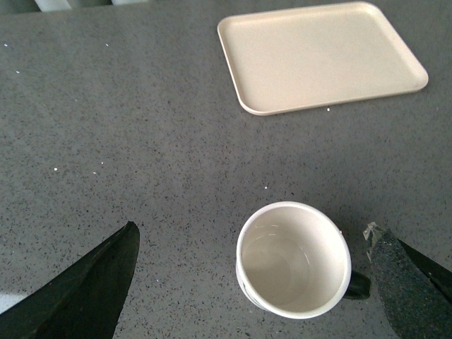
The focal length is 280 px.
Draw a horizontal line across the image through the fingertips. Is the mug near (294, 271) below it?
yes
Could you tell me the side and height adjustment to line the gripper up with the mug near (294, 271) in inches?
right by 2.6, then down by 6.8
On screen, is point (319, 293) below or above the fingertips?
below
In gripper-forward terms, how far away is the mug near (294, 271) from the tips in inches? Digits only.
5.2
